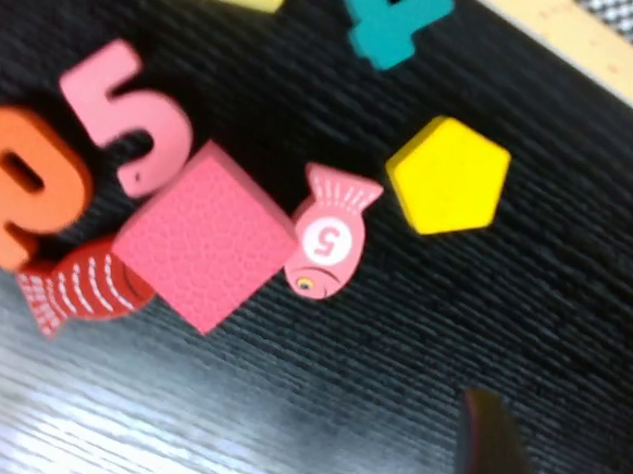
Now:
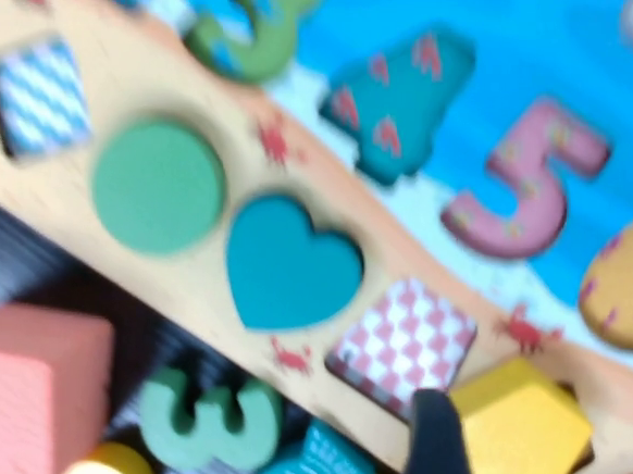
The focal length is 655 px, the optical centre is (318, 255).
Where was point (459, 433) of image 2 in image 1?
on the gripper
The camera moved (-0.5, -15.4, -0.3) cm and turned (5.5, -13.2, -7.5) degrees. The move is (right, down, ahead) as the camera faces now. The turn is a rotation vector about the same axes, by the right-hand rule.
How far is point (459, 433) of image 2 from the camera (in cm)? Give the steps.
In image 1: it moves with the camera, so can't triangulate
Estimated depth: about 9.5 cm
